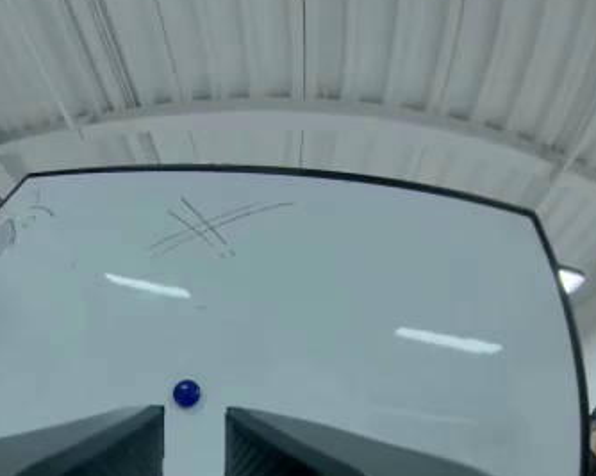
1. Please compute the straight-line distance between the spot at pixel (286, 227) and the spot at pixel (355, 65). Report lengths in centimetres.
My estimate is 142.9 centimetres.
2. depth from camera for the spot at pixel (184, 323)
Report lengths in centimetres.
28.6 centimetres from the camera.
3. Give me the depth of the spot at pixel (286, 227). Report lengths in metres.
Roughly 0.400 metres.
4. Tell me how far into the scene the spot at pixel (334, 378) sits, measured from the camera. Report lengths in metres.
I'd estimate 0.267 metres.
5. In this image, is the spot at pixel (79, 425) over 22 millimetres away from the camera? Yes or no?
Yes
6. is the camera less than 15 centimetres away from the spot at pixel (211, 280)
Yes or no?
No
